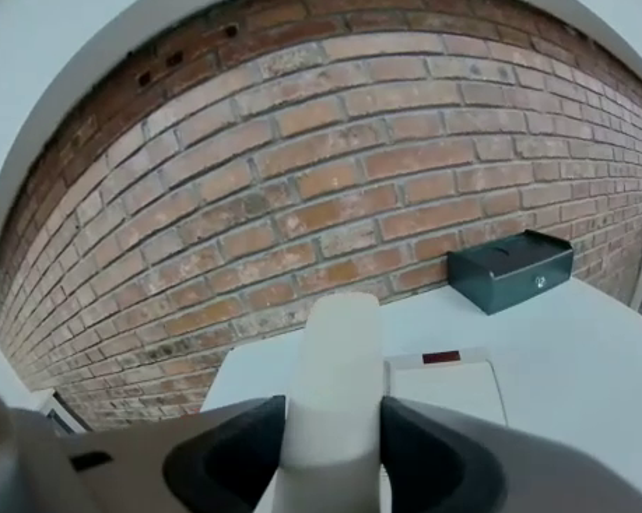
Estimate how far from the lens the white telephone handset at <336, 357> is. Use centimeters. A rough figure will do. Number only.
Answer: 10
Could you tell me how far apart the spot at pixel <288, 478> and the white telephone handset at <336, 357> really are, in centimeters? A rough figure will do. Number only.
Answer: 6
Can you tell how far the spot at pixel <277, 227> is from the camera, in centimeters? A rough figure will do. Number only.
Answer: 40
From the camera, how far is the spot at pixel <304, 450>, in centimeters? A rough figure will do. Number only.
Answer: 7
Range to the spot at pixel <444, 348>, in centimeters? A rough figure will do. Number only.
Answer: 28
